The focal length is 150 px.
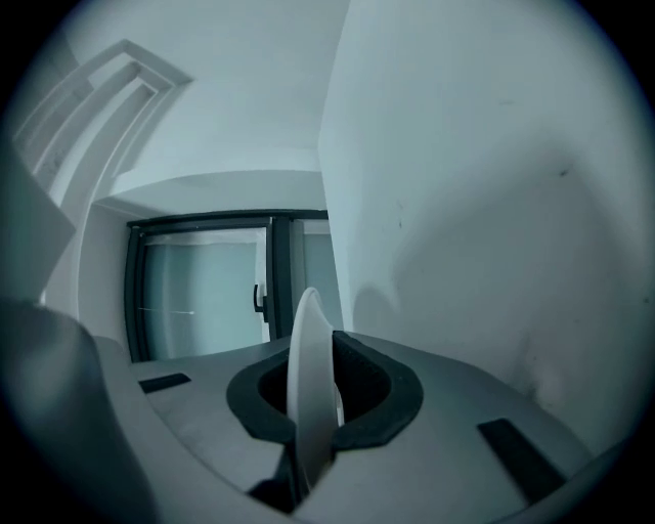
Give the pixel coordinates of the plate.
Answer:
[305, 408]

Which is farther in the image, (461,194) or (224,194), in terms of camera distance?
(224,194)

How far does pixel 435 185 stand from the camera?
7.1 cm

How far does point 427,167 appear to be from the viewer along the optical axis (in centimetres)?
7.4

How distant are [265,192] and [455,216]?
59.3cm

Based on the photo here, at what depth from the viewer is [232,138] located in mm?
394

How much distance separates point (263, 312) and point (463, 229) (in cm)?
72.3

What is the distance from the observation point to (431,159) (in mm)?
70

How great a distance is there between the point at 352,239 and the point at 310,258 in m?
0.561

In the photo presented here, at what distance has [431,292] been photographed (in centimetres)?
8.2

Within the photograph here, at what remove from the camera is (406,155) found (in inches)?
3.50

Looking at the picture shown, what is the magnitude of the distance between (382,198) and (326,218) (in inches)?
25.52

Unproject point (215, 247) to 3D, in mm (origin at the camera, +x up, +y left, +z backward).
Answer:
(59, 550, -650)

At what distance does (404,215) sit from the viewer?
10.0cm

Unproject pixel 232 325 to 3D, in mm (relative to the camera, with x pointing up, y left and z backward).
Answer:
(-306, 442, -612)

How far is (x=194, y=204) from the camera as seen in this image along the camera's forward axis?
0.503 meters
